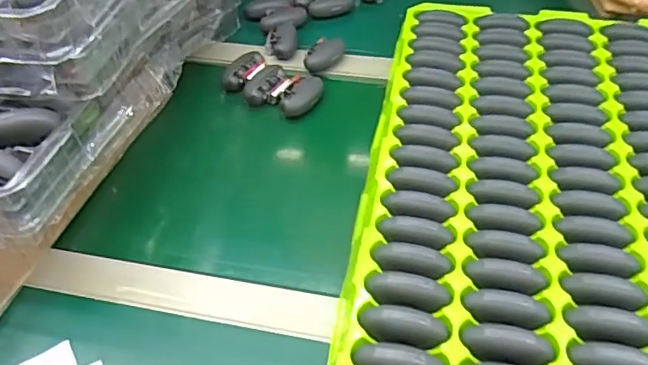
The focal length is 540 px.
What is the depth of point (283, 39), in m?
0.679
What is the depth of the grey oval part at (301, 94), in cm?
61.9
